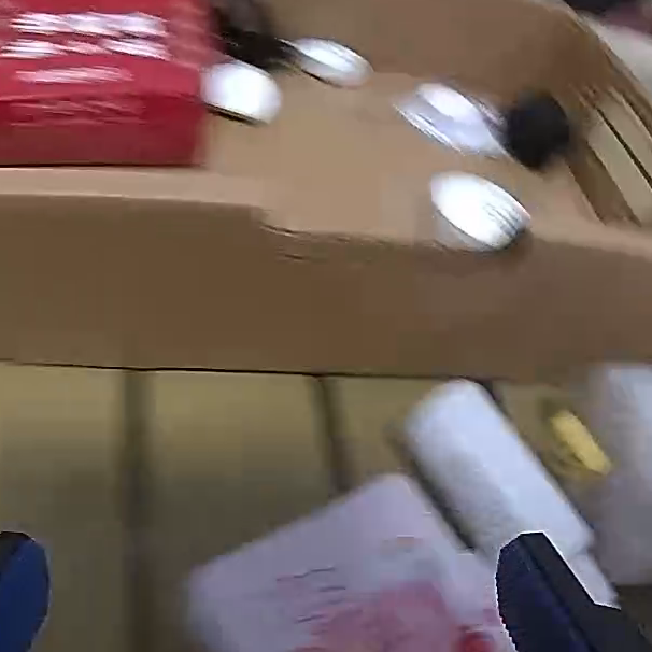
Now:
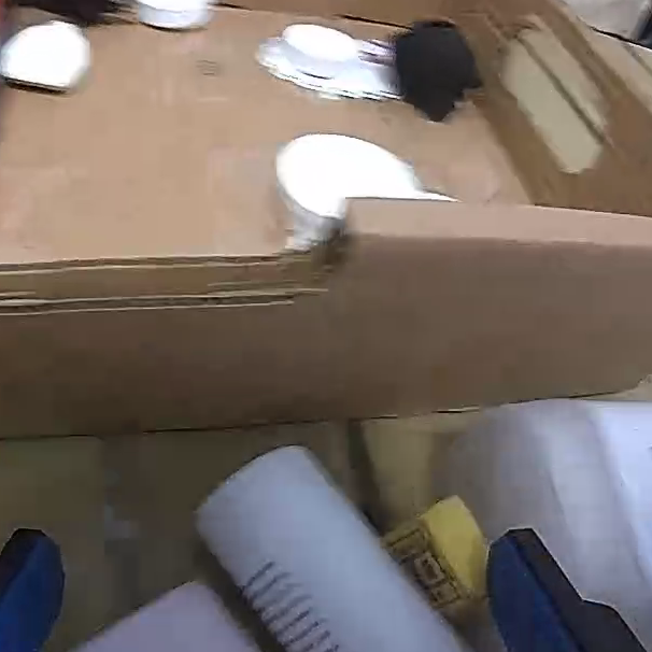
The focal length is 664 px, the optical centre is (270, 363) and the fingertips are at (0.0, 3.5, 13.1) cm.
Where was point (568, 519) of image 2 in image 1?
[650, 443]
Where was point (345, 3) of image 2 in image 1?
[466, 71]
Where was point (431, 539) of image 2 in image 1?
[562, 448]
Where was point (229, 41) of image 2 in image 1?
[376, 95]
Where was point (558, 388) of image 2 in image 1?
[640, 357]
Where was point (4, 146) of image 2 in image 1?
[214, 159]
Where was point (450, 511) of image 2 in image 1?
[572, 426]
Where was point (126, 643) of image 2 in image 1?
[359, 505]
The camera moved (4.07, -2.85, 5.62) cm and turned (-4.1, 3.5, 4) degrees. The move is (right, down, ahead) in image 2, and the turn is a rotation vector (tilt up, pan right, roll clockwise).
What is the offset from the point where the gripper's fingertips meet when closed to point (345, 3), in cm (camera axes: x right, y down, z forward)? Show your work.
Same point in image 1: (466, 71)
Lens distortion: too large to triangulate
Depth by eye ≈ 27.0 cm
Right of the camera ≈ 3.5 cm
Down from the camera ≈ -16.4 cm
From the fingertips = (right, down, depth) − fingertips = (3.5, -16.4, 27.0) − (0.0, 3.5, 13.1) = (3.5, -19.9, 13.9) cm
Is that point where the fingertips would close? no
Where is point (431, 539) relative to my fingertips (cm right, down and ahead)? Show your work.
Same point in image 1: (562, 448)
Lens distortion: large, but it has little effect on this depth
Without the rotation = (562, 448) rotated by (4.1, -3.5, -4) degrees = (517, 380)
Parallax in y = 380 − 539 = -159 px
Pixels from centre = 380 − 363 = 17 px
Depth = (focal length × move down − pixels from centre × move ahead) / parallax = (664 × (-2.85) − 17 × 5.62) / (-159) = (-1892.4 − 95.54) / (-159) = -1987.94 / (-159) = 12.5 cm
Right of the camera ≈ 3.2 cm
Down from the camera ≈ 3.5 cm
From the fingertips = (right, down, depth) − fingertips = (3.2, 3.5, 12.5) − (0.0, 3.5, 13.1) = (3.2, 0.0, -0.6) cm
Is that point where the fingertips would close? maybe
